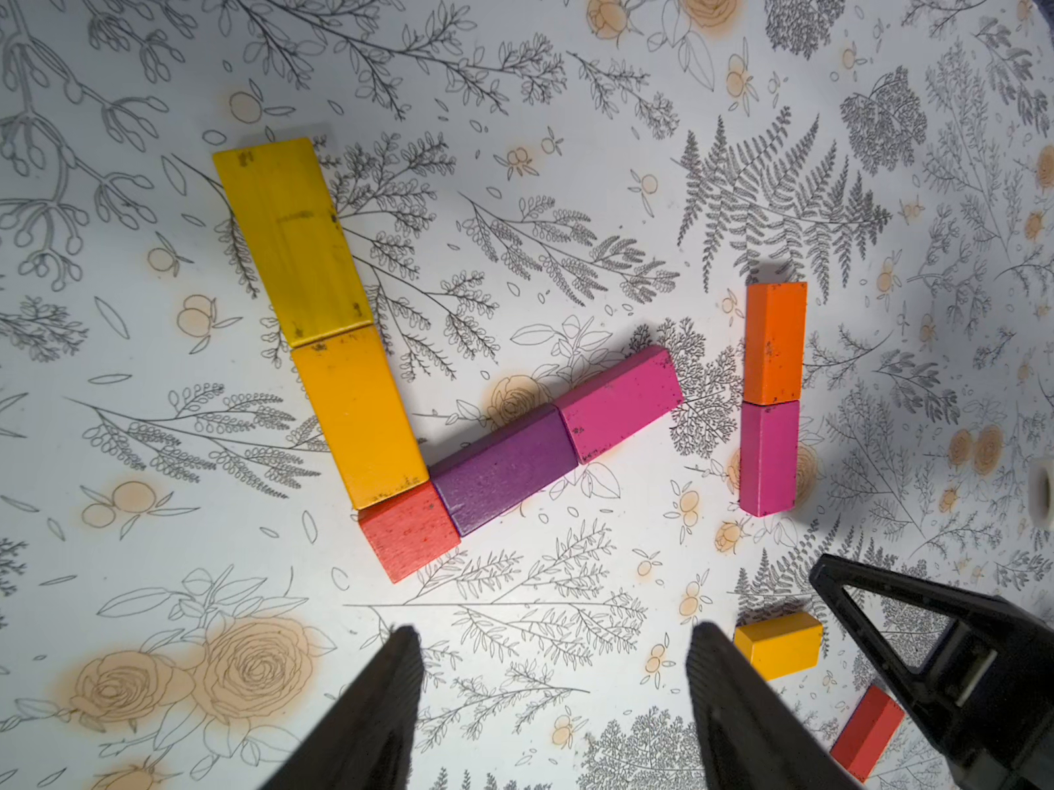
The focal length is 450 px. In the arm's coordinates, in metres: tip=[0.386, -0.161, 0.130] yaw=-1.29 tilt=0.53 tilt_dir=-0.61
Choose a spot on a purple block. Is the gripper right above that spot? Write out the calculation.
Purple block: pixel (504, 469)
Where the gripper would land: (453, 492)
Gap right in the image: about 0.023 m
Gap up in the image: about 0.006 m
Image right, in the arm's axes = (cos(yaw), sin(yaw)) = (cos(-1.29), sin(-1.29)) = (0.277, -0.961)
Image up, in the arm's axes = (-sin(yaw), cos(yaw)) = (0.961, 0.277)
Move = gap right * image right + gap up * image up = 0.023 * (0.277, -0.961) + 0.006 * (0.961, 0.277) = (0.012, -0.020) m
Goal = tip + move = (0.386, -0.161) + (0.012, -0.020) = (0.398, -0.181) m
Distance to move = sqrt(0.012^2 + (-0.020)^2) = 0.023 m
Lined up (within 0.02 m)? 0.023 >= 0.02, so no
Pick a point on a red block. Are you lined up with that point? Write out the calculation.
Red block: pixel (410, 530)
Where the gripper would land: (453, 492)
Gap right in the image: about -0.017 m
Gap up in the image: about -0.013 m
Image right, in the arm's axes = (cos(yaw), sin(yaw)) = (cos(-1.29), sin(-1.29)) = (0.277, -0.961)
Image up, in the arm's axes = (-sin(yaw), cos(yaw)) = (0.961, 0.277)
Move = gap right * image right + gap up * image up = -0.017 * (0.277, -0.961) + (-0.013) * (0.961, 0.277) = (-0.017, 0.013) m
Goal = tip + move = (0.386, -0.161) + (-0.017, 0.013) = (0.369, -0.148) m
Distance to move = sqrt((-0.017)^2 + 0.013^2) = 0.021 m
Lined up (within 0.02 m)? 0.021 >= 0.02, so no
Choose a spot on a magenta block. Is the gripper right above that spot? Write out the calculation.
Magenta block: pixel (619, 403)
Where the gripper would land: (453, 492)
Gap right in the image: about 0.077 m
Gap up in the image: about 0.029 m
Image right, in the arm's axes = (cos(yaw), sin(yaw)) = (cos(-1.29), sin(-1.29)) = (0.277, -0.961)
Image up, in the arm's axes = (-sin(yaw), cos(yaw)) = (0.961, 0.277)
Move = gap right * image right + gap up * image up = 0.077 * (0.277, -0.961) + 0.029 * (0.961, 0.277) = (0.049, -0.066) m
Goal = tip + move = (0.386, -0.161) + (0.049, -0.066) = (0.435, -0.227) m
Distance to move = sqrt(0.049^2 + (-0.066)^2) = 0.082 m
Lined up (within 0.02 m)? 0.082 >= 0.02, so no
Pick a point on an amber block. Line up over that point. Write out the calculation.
Amber block: pixel (360, 417)
Where the gripper would land: (453, 492)
Gap right in the image: about -0.033 m
Gap up in the image: about 0.031 m
Image right, in the arm's axes = (cos(yaw), sin(yaw)) = (cos(-1.29), sin(-1.29)) = (0.277, -0.961)
Image up, in the arm's axes = (-sin(yaw), cos(yaw)) = (0.961, 0.277)
Move = gap right * image right + gap up * image up = -0.033 * (0.277, -0.961) + 0.031 * (0.961, 0.277) = (0.021, 0.040) m
Goal = tip + move = (0.386, -0.161) + (0.021, 0.040) = (0.407, -0.121) m
Distance to move = sqrt(0.021^2 + 0.040^2) = 0.045 m
Lined up before the move (within 0.02 m)? 0.045 >= 0.02, so no
